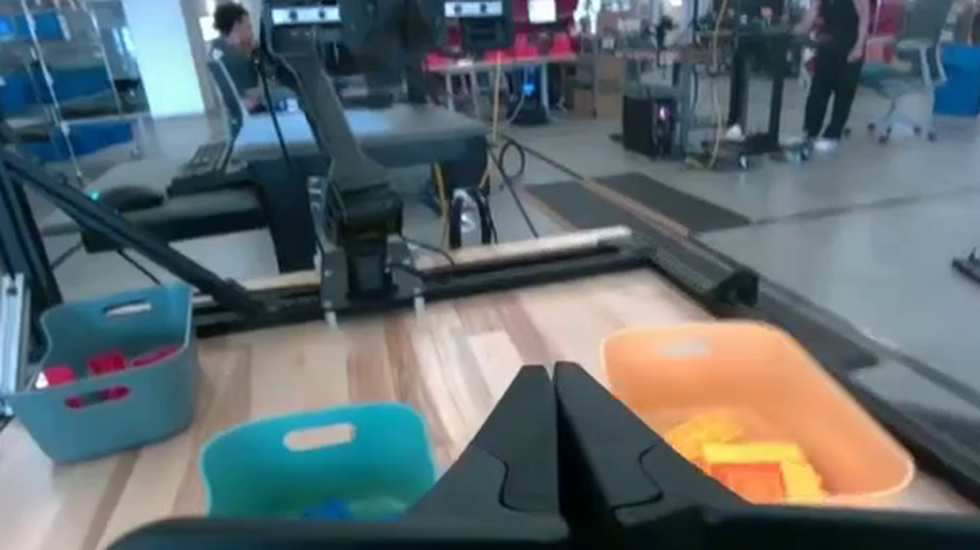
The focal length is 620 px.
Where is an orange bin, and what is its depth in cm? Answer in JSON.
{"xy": [692, 369], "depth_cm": 50.6}
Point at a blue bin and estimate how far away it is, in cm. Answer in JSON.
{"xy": [967, 58], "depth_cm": 473.0}
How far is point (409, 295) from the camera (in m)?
0.75
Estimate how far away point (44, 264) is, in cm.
66.5
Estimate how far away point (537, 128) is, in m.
5.42
